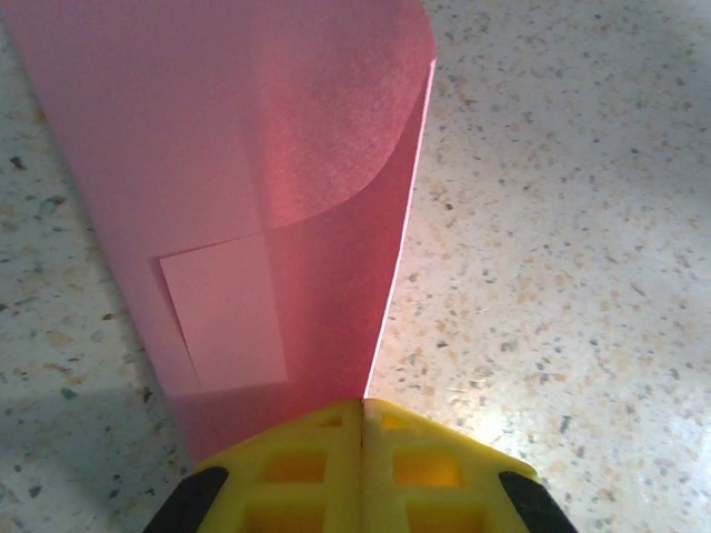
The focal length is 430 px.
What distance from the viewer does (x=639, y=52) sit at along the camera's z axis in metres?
0.171

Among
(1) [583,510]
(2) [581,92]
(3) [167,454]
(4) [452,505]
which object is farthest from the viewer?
(2) [581,92]

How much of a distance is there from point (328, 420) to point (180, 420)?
0.124 feet

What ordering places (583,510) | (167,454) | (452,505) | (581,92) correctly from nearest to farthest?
(452,505)
(167,454)
(583,510)
(581,92)

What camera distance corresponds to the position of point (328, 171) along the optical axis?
11.7 centimetres

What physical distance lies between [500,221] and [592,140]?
0.177 ft

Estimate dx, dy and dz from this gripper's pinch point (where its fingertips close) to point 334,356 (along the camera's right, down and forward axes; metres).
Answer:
(-0.006, -0.011, 0.015)

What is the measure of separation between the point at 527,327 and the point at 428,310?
3.3cm

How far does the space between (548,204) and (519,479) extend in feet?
0.336

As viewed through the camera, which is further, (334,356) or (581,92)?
(581,92)

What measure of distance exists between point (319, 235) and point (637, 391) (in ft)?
0.369

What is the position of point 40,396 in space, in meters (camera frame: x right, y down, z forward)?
(-0.066, 0.027, 0.090)

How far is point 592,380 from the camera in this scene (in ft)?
0.433

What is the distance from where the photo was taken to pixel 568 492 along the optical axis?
0.399 ft

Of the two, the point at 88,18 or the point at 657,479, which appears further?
the point at 657,479

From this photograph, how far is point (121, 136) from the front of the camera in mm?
103

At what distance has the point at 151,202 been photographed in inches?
4.01

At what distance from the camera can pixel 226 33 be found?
11.5cm

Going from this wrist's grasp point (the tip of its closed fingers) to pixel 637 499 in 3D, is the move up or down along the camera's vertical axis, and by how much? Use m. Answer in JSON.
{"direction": "down", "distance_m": 0.036}

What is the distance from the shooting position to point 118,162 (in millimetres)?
102

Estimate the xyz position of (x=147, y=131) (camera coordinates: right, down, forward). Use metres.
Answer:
(-0.051, -0.033, 0.104)

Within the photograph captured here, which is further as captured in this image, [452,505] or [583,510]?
[583,510]

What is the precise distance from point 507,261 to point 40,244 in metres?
0.122

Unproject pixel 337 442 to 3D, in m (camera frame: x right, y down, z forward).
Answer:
(-0.003, 0.029, 0.071)

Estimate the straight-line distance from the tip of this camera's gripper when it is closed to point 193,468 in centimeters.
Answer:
3.9

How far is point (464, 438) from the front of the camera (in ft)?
0.240

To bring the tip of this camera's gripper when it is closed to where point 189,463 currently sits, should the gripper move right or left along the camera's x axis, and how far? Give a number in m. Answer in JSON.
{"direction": "left", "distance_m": 0.038}
